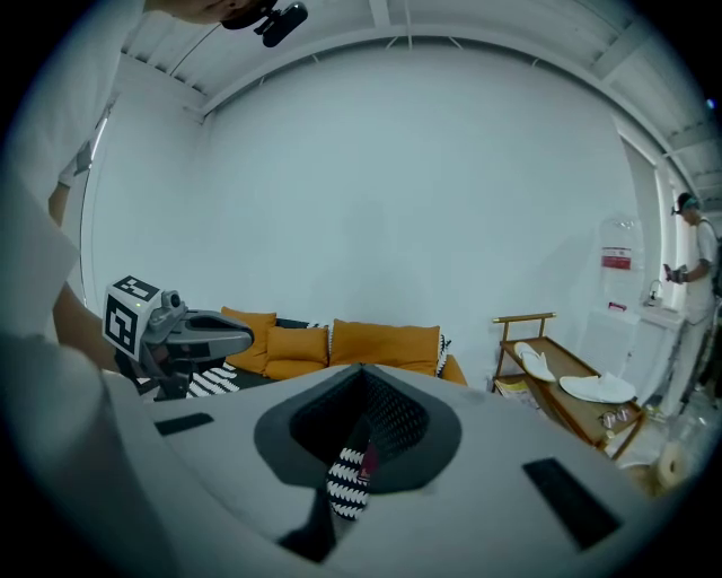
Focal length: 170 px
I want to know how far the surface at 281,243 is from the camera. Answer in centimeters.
Estimated at 101.8 cm.
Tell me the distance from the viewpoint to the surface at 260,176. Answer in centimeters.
Maybe 99.6 cm.
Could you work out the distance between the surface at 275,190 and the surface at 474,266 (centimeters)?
Around 129.1 cm, point to point.
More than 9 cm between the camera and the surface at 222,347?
yes
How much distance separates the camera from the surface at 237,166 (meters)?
Around 1.030 m.
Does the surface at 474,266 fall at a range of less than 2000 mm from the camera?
yes
